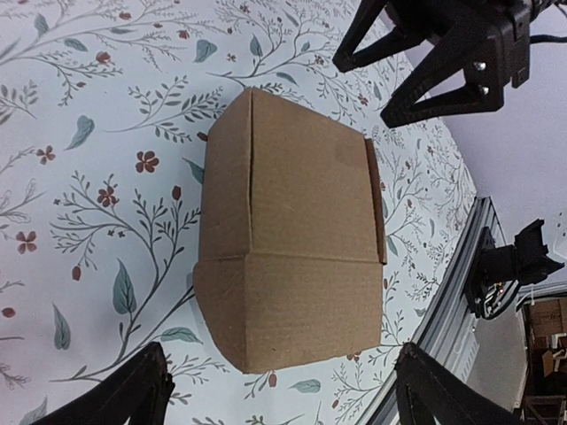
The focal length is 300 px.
### Need the farther of the flowered table cover and the box at column 288, row 272 from the camera.
A: the flowered table cover B: the box
A: the flowered table cover

### Grasp planning: width of the box at column 288, row 272?
A: 25 cm B: 18 cm C: 12 cm D: 9 cm
C: 12 cm

